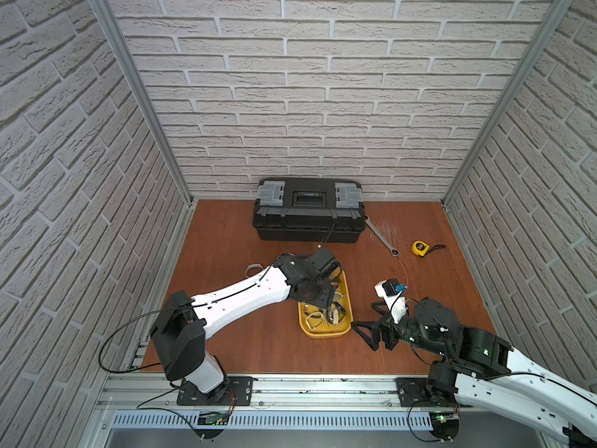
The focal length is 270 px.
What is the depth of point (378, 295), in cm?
62.0
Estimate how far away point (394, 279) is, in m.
0.609
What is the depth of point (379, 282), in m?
0.638
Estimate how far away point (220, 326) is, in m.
0.466
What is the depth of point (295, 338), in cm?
85.2
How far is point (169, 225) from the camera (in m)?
1.118
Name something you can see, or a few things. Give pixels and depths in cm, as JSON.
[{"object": "silver combination wrench", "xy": [394, 252], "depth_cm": 105.4}]
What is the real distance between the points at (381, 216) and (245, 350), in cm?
74.9
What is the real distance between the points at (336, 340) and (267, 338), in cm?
21.5
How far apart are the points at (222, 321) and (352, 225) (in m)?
0.623
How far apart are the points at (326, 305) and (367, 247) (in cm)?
43.6
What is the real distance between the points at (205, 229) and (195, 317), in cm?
73.3
